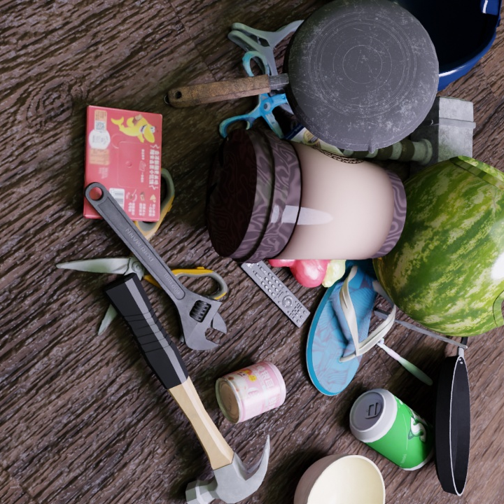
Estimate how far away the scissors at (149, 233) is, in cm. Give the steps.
Edges: (96, 334), (216, 273)
Actual span parallel to the image plane ≈ 17.1 cm
Span in the image = √((216 − 96)² + (334 − 273)²) = 135 px
Focal length ≈ 640 px
Depth = focal length × actual span / span in the image = 640 × 17.1 / 135 = 81.1 cm
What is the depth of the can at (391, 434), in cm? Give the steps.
Edges: (353, 403), (432, 455)
Actual span parallel to the image plane ≈ 15.1 cm
Span in the image = √((432 − 353)² + (455 − 403)²) = 95 px
Depth = focal length × actual span / span in the image = 640 × 15.1 / 95 = 101.7 cm
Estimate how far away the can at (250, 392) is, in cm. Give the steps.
Edges: (218, 404), (283, 379)
Actual span parallel to the image plane ≈ 9.6 cm
Span in the image = √((283 − 218)² + (404 − 379)²) = 70 px
Depth = focal length × actual span / span in the image = 640 × 9.6 / 70 = 87.8 cm
